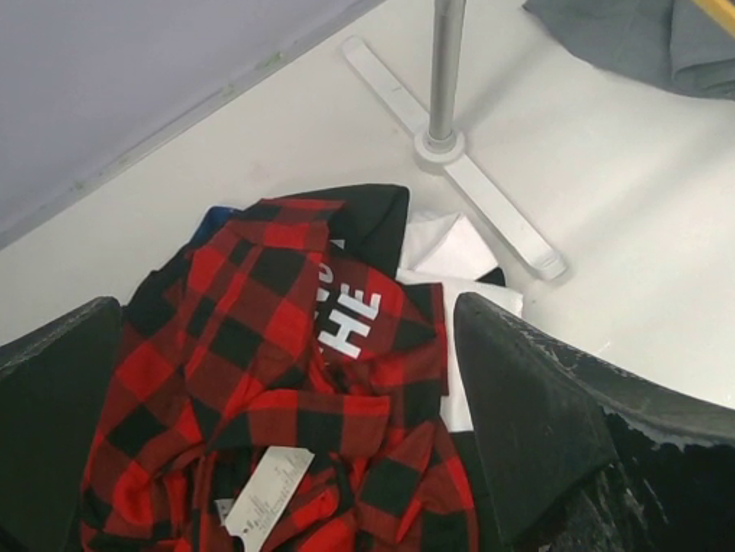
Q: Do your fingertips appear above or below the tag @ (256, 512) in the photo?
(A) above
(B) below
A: (A) above
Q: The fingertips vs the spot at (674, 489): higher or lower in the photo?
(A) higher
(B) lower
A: (A) higher
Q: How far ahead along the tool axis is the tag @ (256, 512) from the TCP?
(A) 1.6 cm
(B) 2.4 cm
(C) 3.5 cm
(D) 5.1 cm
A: (C) 3.5 cm
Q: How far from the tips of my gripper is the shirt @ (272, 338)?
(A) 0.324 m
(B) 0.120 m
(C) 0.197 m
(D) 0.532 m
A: (A) 0.324 m
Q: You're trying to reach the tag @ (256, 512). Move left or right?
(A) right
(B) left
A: (B) left
